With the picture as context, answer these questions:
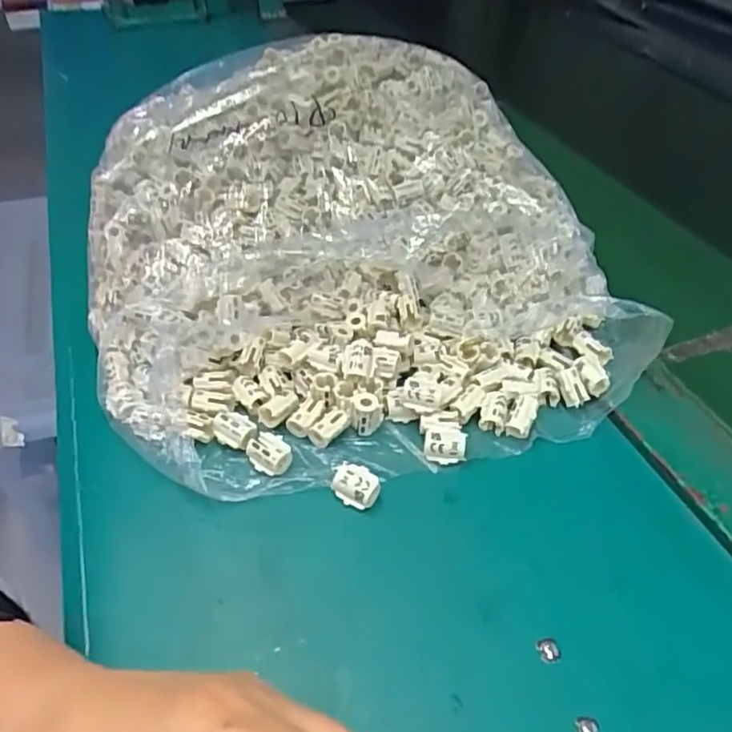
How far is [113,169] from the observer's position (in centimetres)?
47.5

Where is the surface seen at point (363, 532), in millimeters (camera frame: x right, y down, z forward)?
(-1, 83, 313)

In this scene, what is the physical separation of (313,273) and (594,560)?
23.9cm

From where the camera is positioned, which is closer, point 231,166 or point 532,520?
point 532,520

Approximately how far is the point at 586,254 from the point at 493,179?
8.6cm

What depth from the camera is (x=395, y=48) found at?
539 millimetres

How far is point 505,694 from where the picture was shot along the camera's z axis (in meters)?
0.258

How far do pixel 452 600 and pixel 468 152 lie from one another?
33.0 cm

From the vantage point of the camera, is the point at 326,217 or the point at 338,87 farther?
the point at 338,87

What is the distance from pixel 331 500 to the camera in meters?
0.322

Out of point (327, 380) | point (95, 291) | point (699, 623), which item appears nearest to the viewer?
point (699, 623)

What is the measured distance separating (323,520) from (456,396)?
0.350 ft

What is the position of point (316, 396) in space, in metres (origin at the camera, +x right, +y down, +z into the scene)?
(-0.028, 0.017, 0.356)

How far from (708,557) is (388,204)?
294 mm

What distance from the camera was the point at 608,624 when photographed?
282 millimetres

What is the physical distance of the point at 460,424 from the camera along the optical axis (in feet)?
1.175

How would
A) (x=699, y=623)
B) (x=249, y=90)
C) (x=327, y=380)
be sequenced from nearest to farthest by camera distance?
(x=699, y=623), (x=327, y=380), (x=249, y=90)

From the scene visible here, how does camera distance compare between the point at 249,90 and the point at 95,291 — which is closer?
the point at 95,291

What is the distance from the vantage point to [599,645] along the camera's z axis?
0.275 metres

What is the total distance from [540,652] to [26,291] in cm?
117.0

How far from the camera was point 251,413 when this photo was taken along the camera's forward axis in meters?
0.358

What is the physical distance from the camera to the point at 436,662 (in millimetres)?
267

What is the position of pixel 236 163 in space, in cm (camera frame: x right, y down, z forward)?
(-9.2, -14.5, 44.7)
